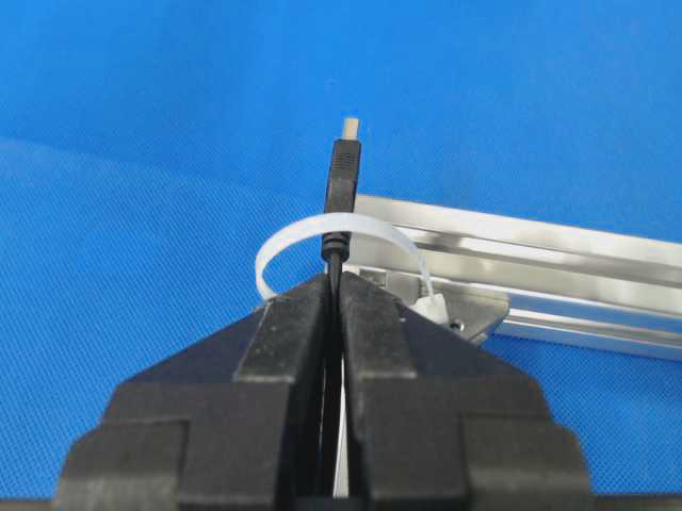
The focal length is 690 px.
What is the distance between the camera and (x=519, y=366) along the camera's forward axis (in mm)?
221

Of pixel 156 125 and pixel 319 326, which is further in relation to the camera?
pixel 156 125

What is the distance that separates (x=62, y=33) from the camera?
0.289m

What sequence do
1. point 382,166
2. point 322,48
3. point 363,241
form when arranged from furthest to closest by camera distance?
point 322,48
point 382,166
point 363,241

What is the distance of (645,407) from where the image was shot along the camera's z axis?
0.218 m

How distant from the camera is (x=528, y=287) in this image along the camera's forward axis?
203 millimetres

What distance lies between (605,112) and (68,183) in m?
0.215

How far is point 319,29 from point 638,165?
0.145 meters

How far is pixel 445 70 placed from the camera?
0.294 meters

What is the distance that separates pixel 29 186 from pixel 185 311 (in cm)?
7.7

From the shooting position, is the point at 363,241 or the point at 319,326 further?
the point at 363,241

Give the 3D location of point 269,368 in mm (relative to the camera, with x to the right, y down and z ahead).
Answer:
(-10, 15, 98)

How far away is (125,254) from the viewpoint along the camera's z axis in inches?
9.16

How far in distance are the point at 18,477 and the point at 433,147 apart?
181 mm

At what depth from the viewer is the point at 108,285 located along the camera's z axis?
22.6cm

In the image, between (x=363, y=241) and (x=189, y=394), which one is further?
(x=363, y=241)

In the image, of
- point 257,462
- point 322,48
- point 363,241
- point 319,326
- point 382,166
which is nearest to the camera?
point 257,462

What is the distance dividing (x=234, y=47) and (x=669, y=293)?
194 millimetres

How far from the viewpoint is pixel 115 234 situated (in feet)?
0.776

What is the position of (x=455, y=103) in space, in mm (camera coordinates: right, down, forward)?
(49, -66, 284)

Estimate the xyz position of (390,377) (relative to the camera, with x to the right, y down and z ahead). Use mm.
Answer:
(7, 15, 95)

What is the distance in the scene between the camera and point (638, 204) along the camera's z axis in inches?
10.33

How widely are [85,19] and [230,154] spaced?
0.098 metres
